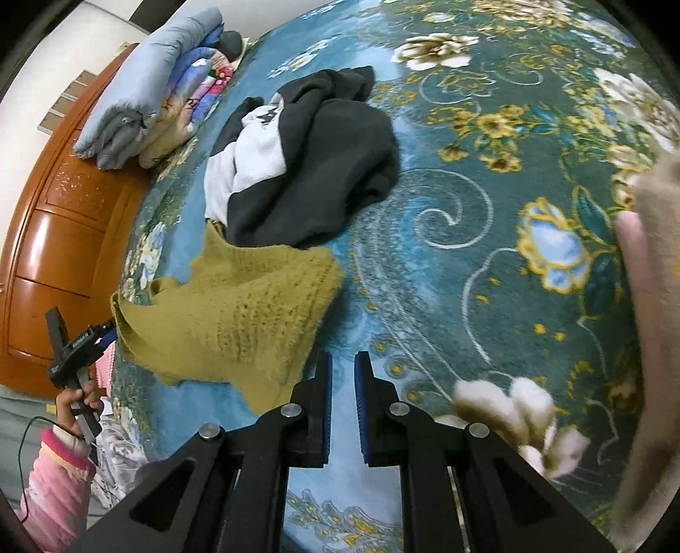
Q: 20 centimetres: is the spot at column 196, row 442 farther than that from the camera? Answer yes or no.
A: No.
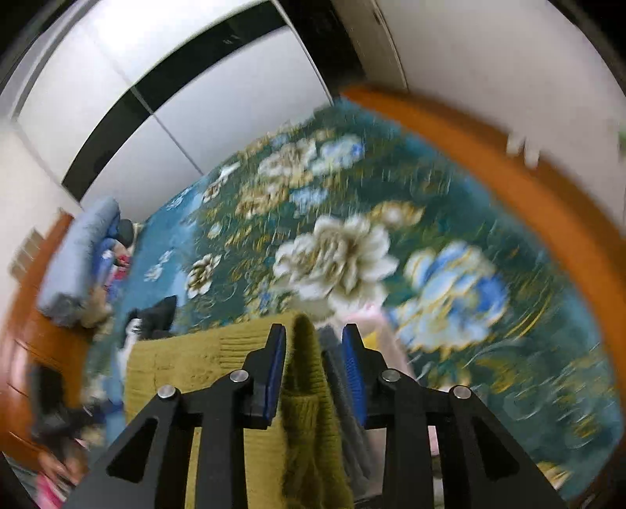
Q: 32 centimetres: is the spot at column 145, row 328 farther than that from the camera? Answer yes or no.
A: Yes.
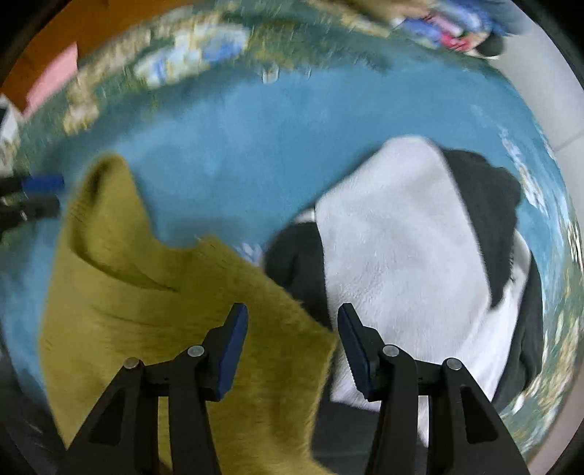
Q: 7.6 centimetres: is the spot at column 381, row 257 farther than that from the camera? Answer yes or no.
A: Yes.
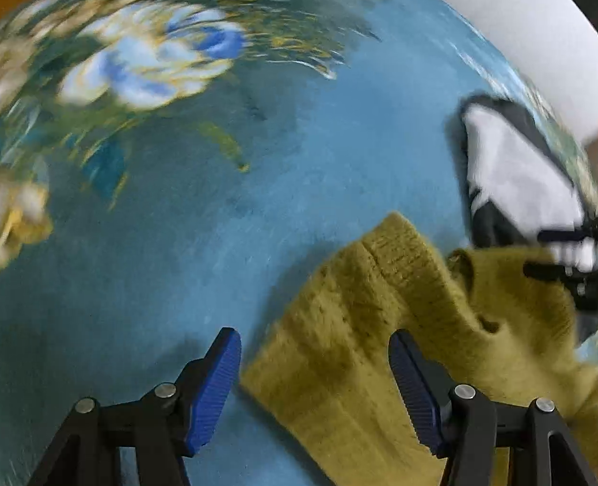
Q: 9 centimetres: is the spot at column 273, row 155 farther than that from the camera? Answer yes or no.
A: Yes.
